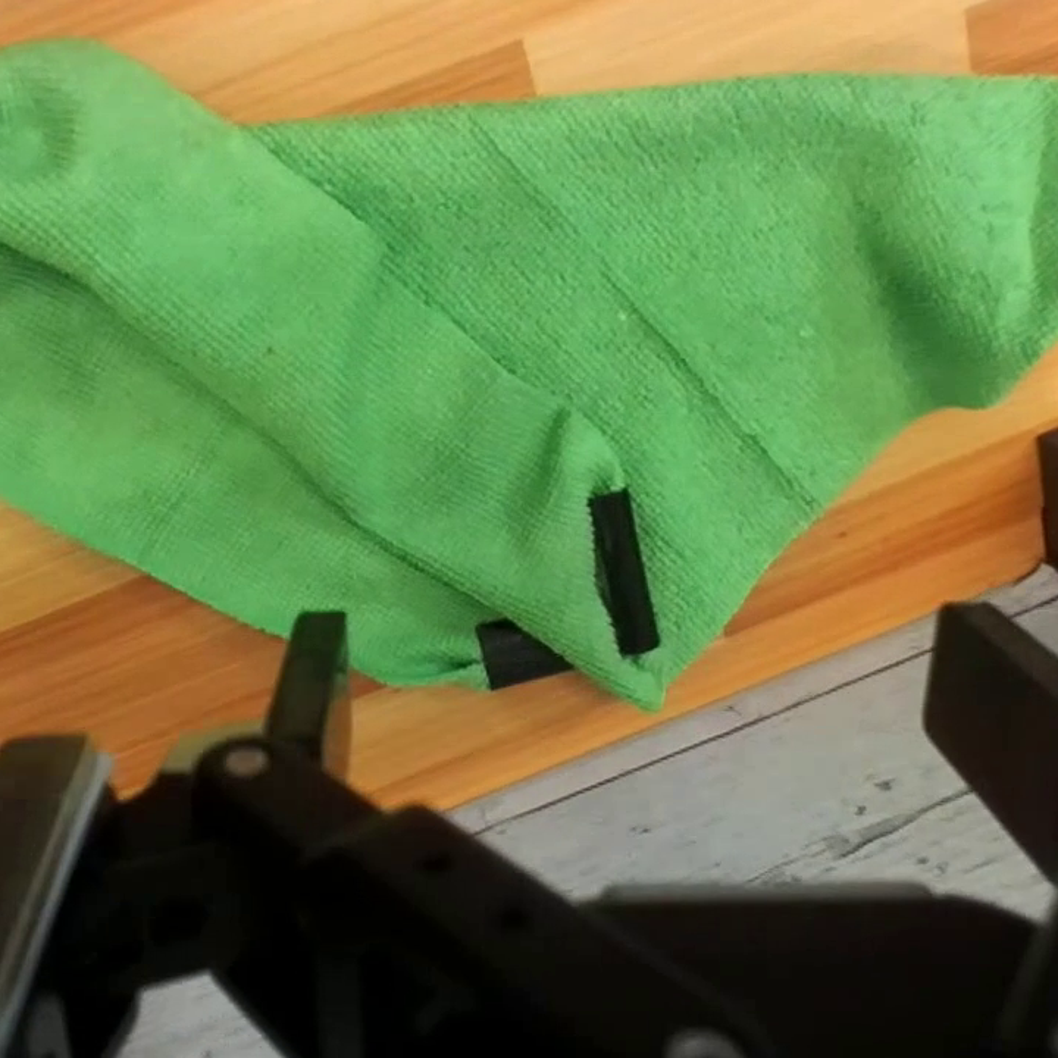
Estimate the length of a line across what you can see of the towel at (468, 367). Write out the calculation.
True span ≈ 14.9 cm
Opposite edges: (456, 684), (478, 105)
Span in pixels = √((478 − 456)² + (684 − 105)²) = 579 px
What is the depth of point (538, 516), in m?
0.278
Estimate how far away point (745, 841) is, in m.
0.282
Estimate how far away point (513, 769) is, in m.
0.323
